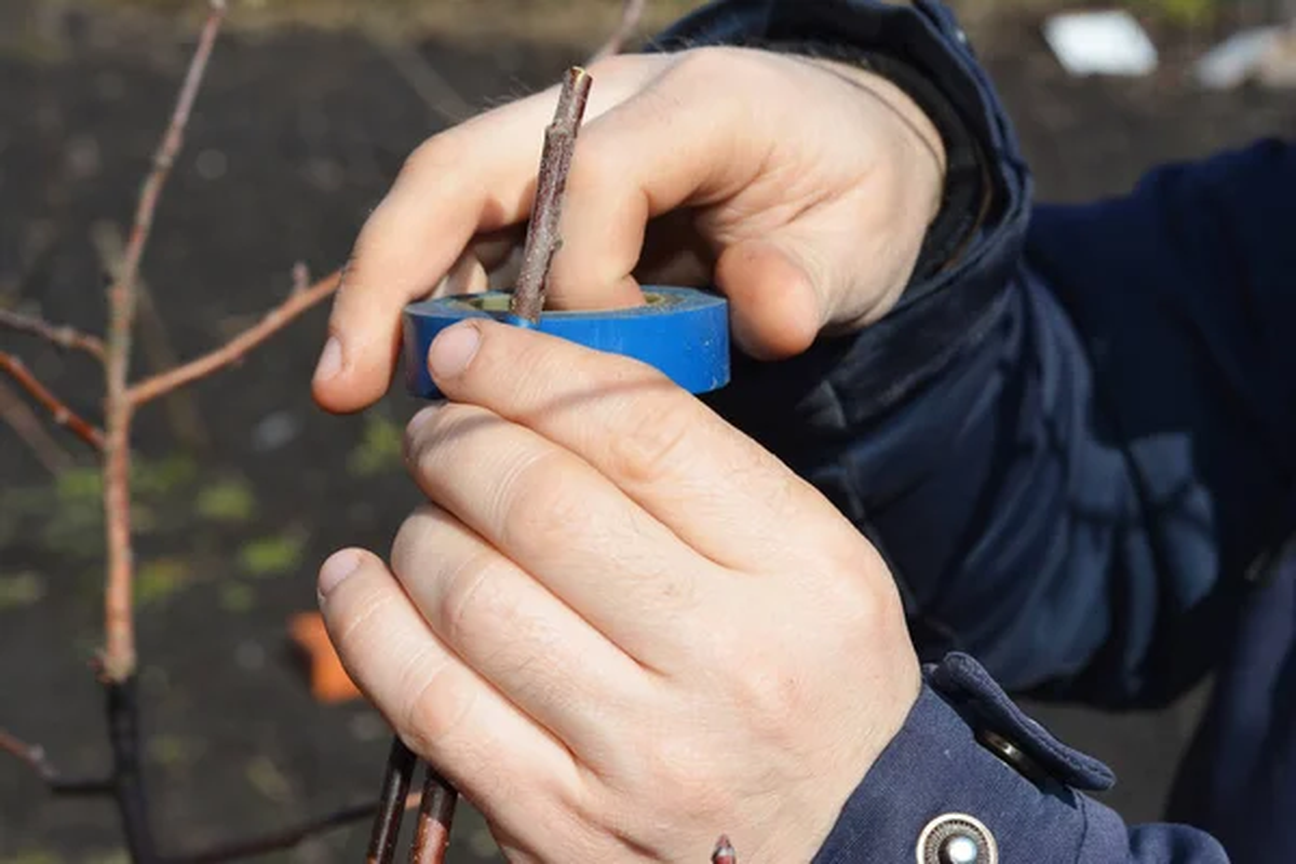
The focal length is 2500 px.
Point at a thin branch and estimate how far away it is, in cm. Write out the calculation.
Location: (549, 195)
Edges: (523, 320), (577, 68)
Span in the image = √((577 − 523)² + (320 − 68)²) = 258 px
Physical span ≈ 4.8 cm
Depth = focal length × physical span ÷ span in the image = 2500 × 4.8 ÷ 258 = 46.5 cm
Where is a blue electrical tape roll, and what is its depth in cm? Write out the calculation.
Location: (627, 333)
Edges: (407, 329), (726, 338)
Span in the image = √((726 − 407)² + (338 − 329)²) = 319 px
Physical span ≈ 6.3 cm
Depth = focal length × physical span ÷ span in the image = 2500 × 6.3 ÷ 319 = 49.4 cm
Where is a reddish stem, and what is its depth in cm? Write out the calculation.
Location: (234, 344)
Edges: (132, 405), (340, 277)
Span in the image = √((340 − 132)² + (405 − 277)²) = 244 px
Physical span ≈ 6.2 cm
Depth = focal length × physical span ÷ span in the image = 2500 × 6.2 ÷ 244 = 63.5 cm
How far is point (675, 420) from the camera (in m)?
0.46
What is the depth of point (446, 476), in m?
0.47
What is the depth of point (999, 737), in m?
0.51
